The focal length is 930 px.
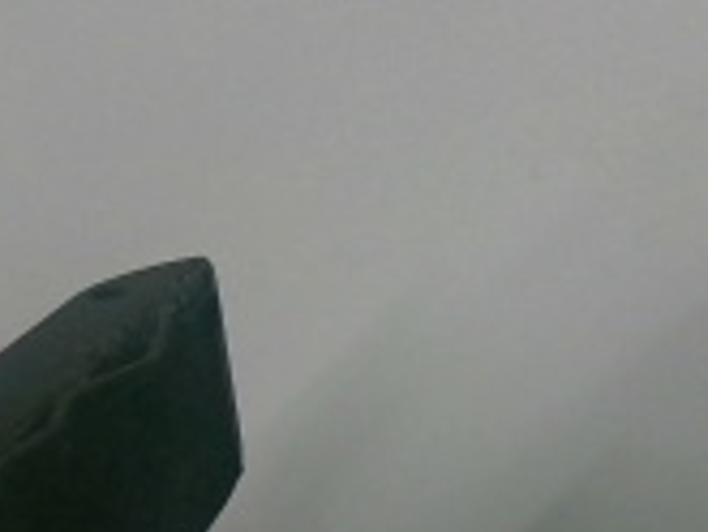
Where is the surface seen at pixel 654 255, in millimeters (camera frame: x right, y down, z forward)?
(45, -2, 137)

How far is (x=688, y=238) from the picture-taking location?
136 millimetres

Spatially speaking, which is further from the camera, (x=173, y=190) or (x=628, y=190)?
(x=173, y=190)

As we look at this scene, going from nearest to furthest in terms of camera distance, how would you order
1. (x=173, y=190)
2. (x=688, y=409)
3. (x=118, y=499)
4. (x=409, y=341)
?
1. (x=118, y=499)
2. (x=688, y=409)
3. (x=409, y=341)
4. (x=173, y=190)

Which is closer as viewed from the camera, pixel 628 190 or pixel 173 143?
pixel 628 190

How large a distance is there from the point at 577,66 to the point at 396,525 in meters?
0.088

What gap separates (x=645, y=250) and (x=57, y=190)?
0.112 metres

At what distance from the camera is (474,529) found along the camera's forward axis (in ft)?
0.398

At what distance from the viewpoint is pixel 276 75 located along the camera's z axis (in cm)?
19.1

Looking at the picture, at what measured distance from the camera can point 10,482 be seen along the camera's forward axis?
2.73 inches

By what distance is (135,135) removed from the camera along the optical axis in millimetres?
194

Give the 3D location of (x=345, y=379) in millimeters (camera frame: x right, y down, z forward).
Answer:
(-1, 17, 143)

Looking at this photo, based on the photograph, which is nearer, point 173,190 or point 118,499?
point 118,499

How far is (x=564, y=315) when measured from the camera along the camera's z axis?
13.6cm

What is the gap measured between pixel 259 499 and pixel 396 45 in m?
0.093

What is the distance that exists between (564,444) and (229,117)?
9.7 cm

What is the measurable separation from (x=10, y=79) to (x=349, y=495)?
131mm

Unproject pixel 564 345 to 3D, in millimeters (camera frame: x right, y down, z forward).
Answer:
(31, 11, 133)

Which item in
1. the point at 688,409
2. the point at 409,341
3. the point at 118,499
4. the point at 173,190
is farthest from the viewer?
the point at 173,190

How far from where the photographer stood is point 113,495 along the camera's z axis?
3.11 inches

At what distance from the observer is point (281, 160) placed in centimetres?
17.7

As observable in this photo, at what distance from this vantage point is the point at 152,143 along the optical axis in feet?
0.626

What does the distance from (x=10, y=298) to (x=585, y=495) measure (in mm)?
109
